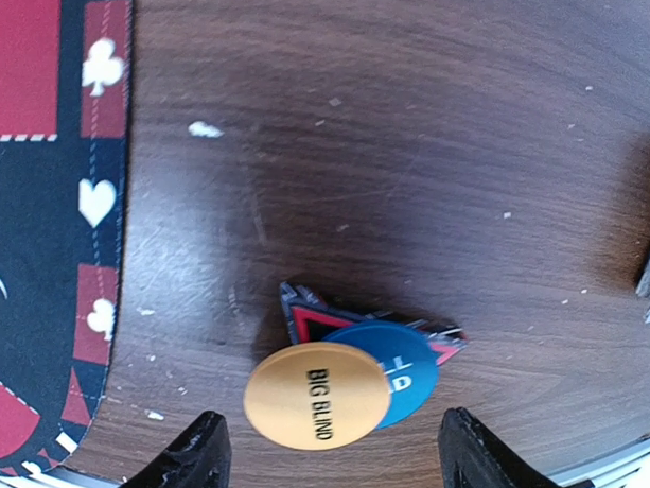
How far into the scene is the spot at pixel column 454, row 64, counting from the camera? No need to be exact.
0.09 m
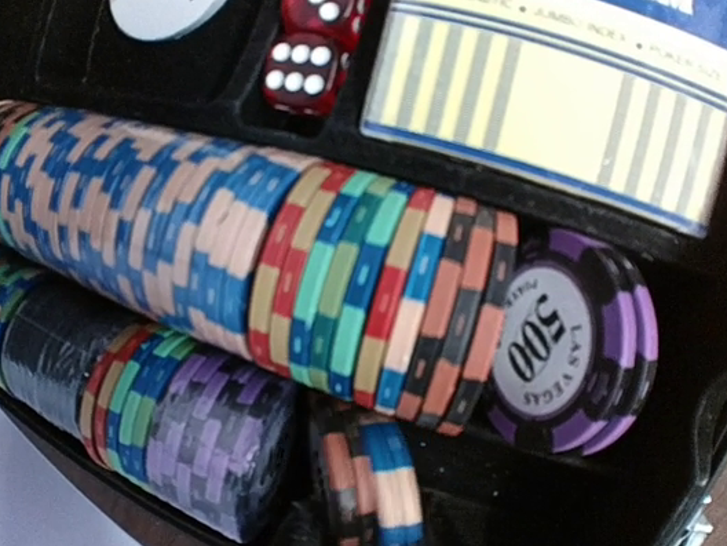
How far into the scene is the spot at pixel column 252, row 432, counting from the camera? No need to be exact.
0.08 m
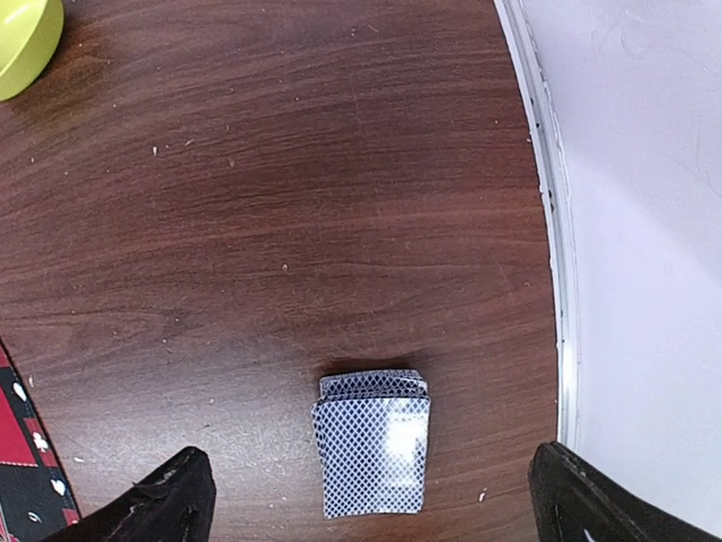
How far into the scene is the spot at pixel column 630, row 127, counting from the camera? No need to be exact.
0.21 m
